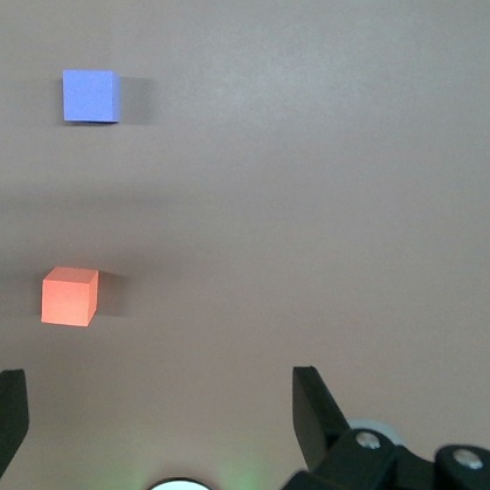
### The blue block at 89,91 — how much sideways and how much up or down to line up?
It needs 4.2 in left and 6.2 in up.

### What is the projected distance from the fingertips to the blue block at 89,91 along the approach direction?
About 15.9 in.

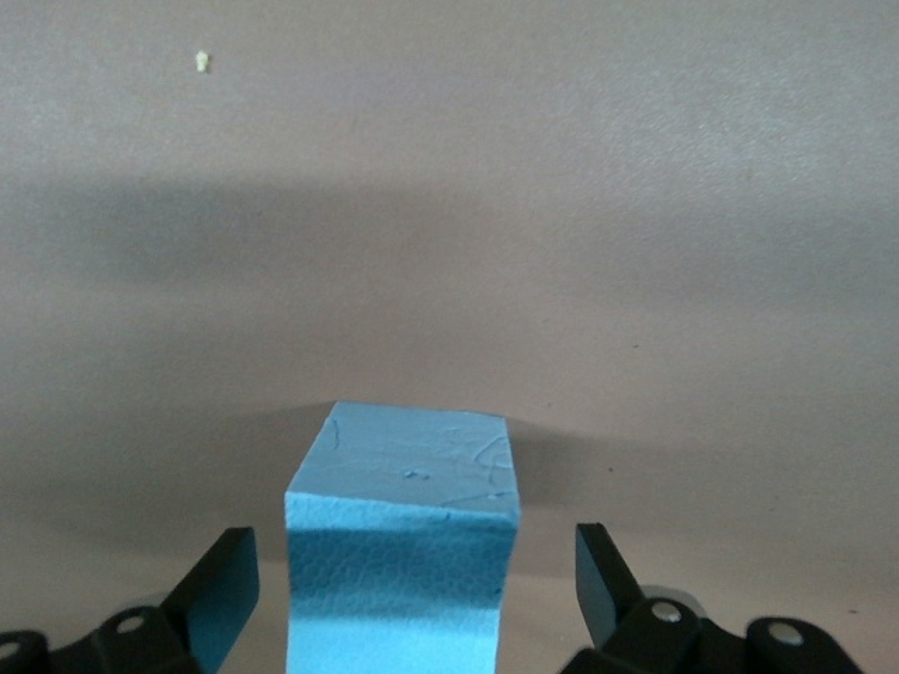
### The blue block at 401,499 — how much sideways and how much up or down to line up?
It needs 0.1 in left and 1.0 in up.

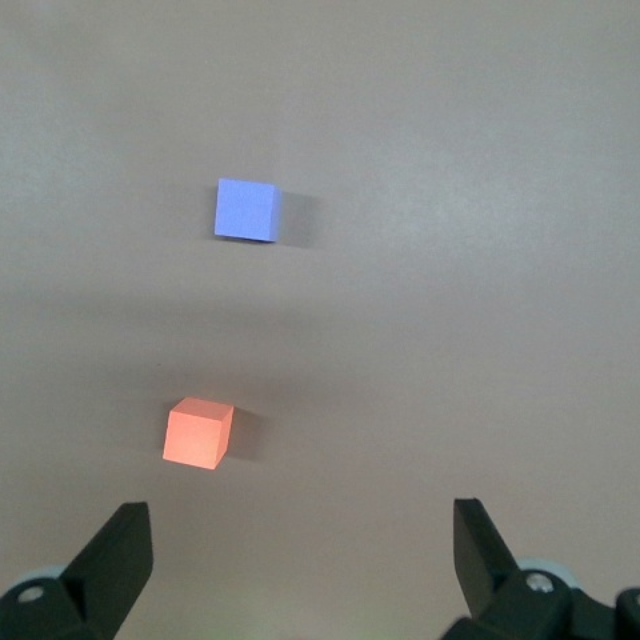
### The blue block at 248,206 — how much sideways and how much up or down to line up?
It needs 3.1 in left and 5.4 in up.

